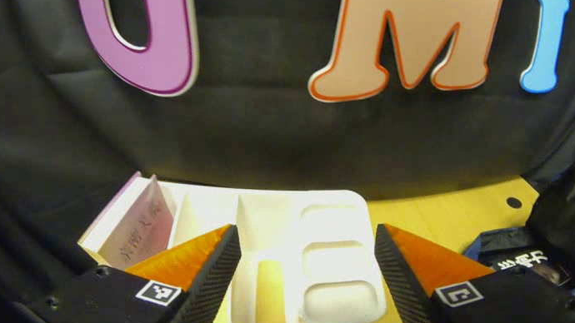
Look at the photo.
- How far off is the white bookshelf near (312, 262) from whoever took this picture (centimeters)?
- 33.0 centimeters
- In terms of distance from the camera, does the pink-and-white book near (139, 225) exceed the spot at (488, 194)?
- no
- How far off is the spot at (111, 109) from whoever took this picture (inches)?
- 15.4 inches
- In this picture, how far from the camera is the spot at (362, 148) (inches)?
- 18.1 inches
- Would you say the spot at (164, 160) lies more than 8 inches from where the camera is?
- yes
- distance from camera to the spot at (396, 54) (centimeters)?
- 32.3 centimeters
